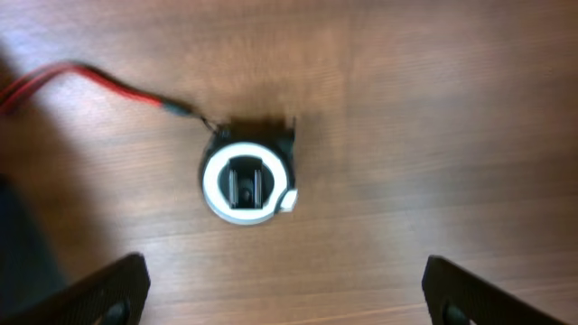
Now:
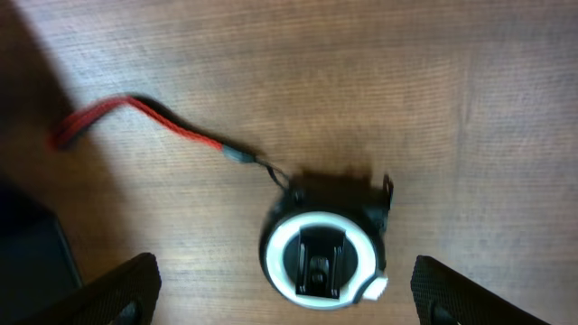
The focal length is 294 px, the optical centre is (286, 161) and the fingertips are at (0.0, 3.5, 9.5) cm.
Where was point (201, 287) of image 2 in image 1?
[159, 228]
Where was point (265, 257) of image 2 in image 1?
[203, 184]
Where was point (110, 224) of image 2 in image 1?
[67, 182]
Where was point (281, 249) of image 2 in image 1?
[215, 176]
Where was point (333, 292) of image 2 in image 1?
[257, 203]
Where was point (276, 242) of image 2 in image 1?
[211, 171]
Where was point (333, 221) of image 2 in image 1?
[253, 151]
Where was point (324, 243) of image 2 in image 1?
[247, 168]
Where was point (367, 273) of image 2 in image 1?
[281, 187]
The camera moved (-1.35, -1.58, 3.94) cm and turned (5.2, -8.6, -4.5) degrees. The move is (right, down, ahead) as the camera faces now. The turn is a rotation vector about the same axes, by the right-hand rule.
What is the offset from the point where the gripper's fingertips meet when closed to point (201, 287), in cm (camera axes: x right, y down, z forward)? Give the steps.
In image 1: (159, 228)
Lens distortion: small
Without the rotation = (159, 228) rotated by (-5.2, 8.6, 4.5) degrees = (201, 244)
Parallax in y = 244 - 287 = -43 px
Pixels from centre = 244 - 161 = 83 px
Depth = (focal length · move down - pixels from centre · move ahead) / parallax = (294 · (-1.58) - 83 · 3.94) / (-43) = (-464.52 - 327.02) / (-43) = -791.54 / (-43) = 18.4 cm
Right of the camera = (x - centre x) · depth / focal length = (201 - 286) · 18.4 / 294 = -5.3 cm
Down from the camera = (y - centre y) · depth / focal length = (287 - 161) · 18.4 / 294 = 7.9 cm
From the fingertips = (right, down, depth) - fingertips = (-5.3, 7.9, 18.4) - (0.0, 3.5, 9.5) = (-5.3, 4.4, 8.9) cm
Between the fingers? no
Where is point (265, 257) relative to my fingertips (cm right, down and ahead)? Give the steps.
In image 1: (203, 184)
Lens distortion: small
Without the rotation = (203, 184) rotated by (-5.2, 8.6, 4.5) degrees = (246, 205)
Parallax in y = 205 - 257 = -52 px
Pixels from centre = 205 - 161 = 44 px
Depth = (focal length · move down - pixels from centre · move ahead) / parallax = (294 · (-1.58) - 44 · 3.94) / (-52) = (-464.52 - 173.36) / (-52) = -637.88 / (-52) = 12.3 cm
Right of the camera = (x - centre x) · depth / focal length = (265 - 286) · 12.3 / 294 = -0.9 cm
Down from the camera = (y - centre y) · depth / focal length = (257 - 161) · 12.3 / 294 = 4.0 cm
From the fingertips = (right, down, depth) - fingertips = (-0.9, 4.0, 12.3) - (0.0, 3.5, 9.5) = (-0.9, 0.5, 2.8) cm
Between the fingers? no
